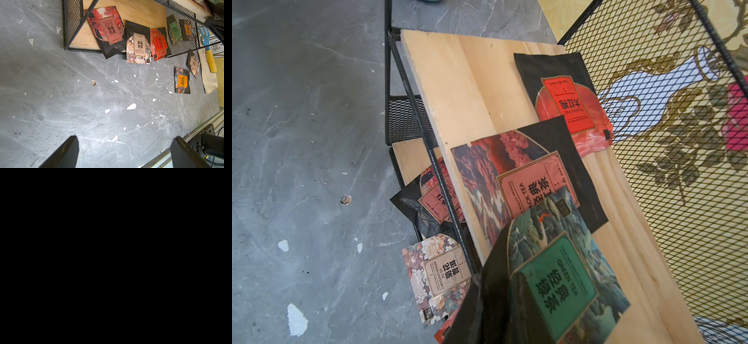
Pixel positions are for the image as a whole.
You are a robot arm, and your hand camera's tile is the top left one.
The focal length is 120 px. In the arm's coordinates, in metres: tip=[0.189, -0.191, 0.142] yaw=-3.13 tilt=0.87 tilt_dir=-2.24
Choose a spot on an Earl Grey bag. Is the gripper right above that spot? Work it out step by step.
Earl Grey bag: at (108, 29)
Spot straight below the gripper: (74, 118)
Offset right in the image: about 0.048 m
Offset up in the image: about 0.155 m
Image right, in the arm's axes = (cos(yaw), sin(yaw)) = (cos(-3.13), sin(-3.13)) = (-1.000, -0.012)
Image up, in the arm's axes = (-sin(yaw), cos(yaw)) = (0.012, -1.000)
Move = offset right * image right + offset up * image up = 0.048 * (-1.000, -0.012) + 0.155 * (0.012, -1.000) = (-0.046, -0.156) m
New position = tip + move = (0.189, -0.191) + (-0.046, -0.156) = (0.143, -0.347) m
Length of the move = sqrt((-0.046)^2 + (-0.156)^2) = 0.163 m
Lined up (within 0.02 m)? 0.163 >= 0.02, so no
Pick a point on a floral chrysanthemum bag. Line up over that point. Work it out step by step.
Floral chrysanthemum bag: at (138, 48)
Spot straight below the gripper: (74, 118)
Offset right in the image: about 0.130 m
Offset up in the image: about 0.137 m
Image right, in the arm's axes = (cos(yaw), sin(yaw)) = (cos(-3.13), sin(-3.13)) = (-1.000, -0.012)
Image up, in the arm's axes = (-sin(yaw), cos(yaw)) = (0.012, -1.000)
Move = offset right * image right + offset up * image up = 0.130 * (-1.000, -0.012) + 0.137 * (0.012, -1.000) = (-0.128, -0.139) m
New position = tip + move = (0.189, -0.191) + (-0.128, -0.139) = (0.061, -0.330) m
Length of the move = sqrt((-0.128)^2 + (-0.139)^2) = 0.189 m
Lined up before moving (within 0.02 m)? 0.189 >= 0.02, so no
